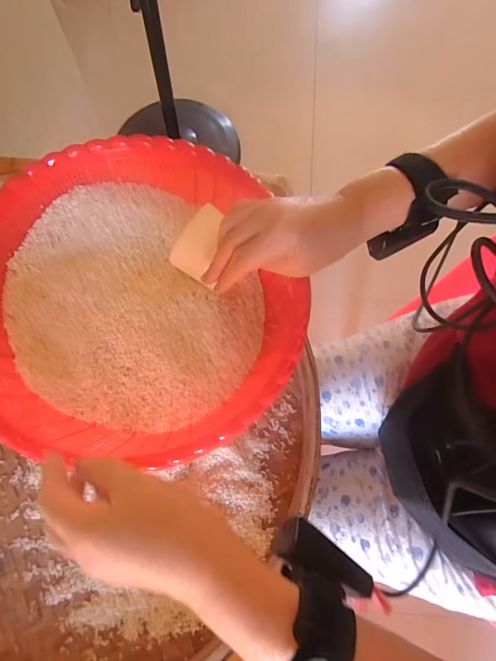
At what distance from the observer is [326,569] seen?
0.243 metres

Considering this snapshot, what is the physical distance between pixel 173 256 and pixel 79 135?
1396 mm

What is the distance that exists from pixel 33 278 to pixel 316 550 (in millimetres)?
410

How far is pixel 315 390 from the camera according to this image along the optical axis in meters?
0.420

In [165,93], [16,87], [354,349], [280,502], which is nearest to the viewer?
[280,502]

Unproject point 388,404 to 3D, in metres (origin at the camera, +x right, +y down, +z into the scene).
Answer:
(0.174, 0.093, 0.452)

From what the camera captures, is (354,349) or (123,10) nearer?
(354,349)

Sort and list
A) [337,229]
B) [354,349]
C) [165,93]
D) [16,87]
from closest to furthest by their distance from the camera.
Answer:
[337,229] < [354,349] < [165,93] < [16,87]

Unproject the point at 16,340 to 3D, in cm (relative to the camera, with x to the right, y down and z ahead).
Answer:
(-26.1, 1.3, 41.3)

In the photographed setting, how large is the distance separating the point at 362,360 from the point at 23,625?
0.489 m

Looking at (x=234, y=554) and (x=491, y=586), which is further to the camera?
(x=491, y=586)

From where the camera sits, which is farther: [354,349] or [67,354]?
[354,349]

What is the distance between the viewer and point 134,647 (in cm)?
36.7

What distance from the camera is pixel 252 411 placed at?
1.086ft

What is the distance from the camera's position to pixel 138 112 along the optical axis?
147.5 centimetres

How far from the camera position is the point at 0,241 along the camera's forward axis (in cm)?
41.3

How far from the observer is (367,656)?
0.619 ft

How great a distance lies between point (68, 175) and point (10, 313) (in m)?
0.170

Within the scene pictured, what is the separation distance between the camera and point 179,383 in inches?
15.96

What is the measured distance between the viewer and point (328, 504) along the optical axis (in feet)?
1.412

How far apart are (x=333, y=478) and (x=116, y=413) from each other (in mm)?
279

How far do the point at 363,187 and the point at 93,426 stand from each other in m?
0.372

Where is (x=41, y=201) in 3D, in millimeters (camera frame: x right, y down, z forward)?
(-237, -146, 435)
